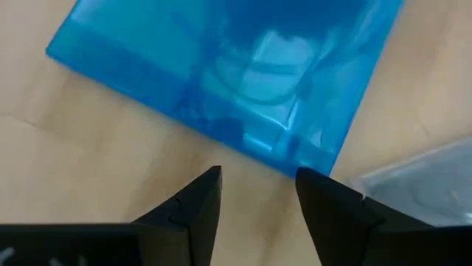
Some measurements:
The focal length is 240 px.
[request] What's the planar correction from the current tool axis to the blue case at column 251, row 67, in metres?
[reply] left: 0.003 and up: 0.045
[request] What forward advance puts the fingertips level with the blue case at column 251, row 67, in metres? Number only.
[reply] 0.025
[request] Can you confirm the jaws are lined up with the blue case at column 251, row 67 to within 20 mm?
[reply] no
